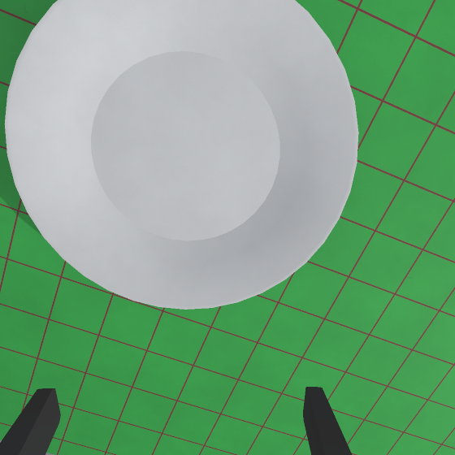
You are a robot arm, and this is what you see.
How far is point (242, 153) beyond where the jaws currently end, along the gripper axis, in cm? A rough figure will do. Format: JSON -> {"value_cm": 22}
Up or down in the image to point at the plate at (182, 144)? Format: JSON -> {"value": "up"}
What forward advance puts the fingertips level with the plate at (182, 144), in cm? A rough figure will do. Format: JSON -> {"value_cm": 22}
